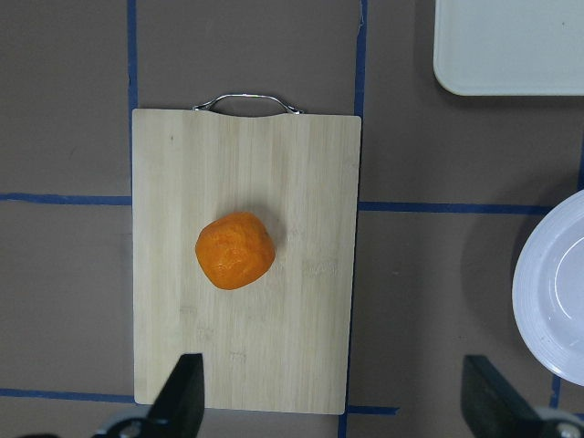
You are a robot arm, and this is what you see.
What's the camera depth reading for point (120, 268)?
Close to 48.2 centimeters.
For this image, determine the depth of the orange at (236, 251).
39.3 centimeters.
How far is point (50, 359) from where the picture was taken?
50.2 centimeters.
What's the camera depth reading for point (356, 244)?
Its depth is about 46.8 centimeters.
